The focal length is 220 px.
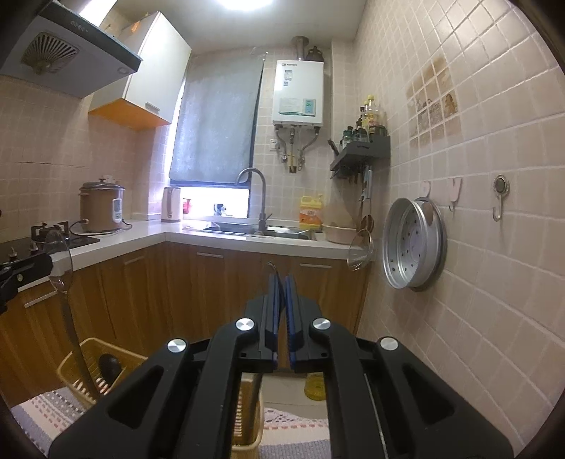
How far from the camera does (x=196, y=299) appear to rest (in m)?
1.046

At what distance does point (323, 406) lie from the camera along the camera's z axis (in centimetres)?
85.2

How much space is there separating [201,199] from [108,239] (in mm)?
955

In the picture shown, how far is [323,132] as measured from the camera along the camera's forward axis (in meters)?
1.410

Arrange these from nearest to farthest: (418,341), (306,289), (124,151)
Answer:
(418,341)
(306,289)
(124,151)

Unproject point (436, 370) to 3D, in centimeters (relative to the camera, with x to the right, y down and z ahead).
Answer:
(36.7, 33.4, 33.5)

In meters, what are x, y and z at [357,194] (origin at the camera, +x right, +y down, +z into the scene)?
(0.441, -0.205, 1.212)

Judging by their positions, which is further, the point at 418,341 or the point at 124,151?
the point at 124,151

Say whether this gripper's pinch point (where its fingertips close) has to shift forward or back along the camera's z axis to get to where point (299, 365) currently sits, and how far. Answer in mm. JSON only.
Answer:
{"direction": "back", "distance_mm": 63}

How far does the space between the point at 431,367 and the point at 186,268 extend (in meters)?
1.091

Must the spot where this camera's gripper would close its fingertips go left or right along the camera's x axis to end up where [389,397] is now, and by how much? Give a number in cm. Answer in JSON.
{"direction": "right", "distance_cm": 3.2}

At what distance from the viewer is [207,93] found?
1.450 m

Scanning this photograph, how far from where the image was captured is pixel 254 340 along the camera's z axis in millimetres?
74

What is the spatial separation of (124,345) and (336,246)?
1.075 metres

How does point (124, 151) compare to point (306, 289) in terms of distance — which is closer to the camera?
point (306, 289)

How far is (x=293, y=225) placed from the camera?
149.1 centimetres

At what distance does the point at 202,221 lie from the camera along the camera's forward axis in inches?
57.87

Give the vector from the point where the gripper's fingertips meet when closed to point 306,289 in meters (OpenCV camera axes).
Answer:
(0.113, 0.241, 0.857)

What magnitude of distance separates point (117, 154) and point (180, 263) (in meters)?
0.939

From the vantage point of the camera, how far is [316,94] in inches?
49.89

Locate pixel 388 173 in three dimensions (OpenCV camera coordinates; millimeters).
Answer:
(443, -232, 806)

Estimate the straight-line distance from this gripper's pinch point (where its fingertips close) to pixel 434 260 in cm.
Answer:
47.2

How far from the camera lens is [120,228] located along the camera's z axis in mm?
916

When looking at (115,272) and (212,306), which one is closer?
(115,272)

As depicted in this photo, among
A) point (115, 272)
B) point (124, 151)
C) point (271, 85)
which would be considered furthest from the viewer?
point (271, 85)

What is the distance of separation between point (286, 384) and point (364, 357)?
1284 millimetres

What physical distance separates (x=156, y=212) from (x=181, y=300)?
0.752m
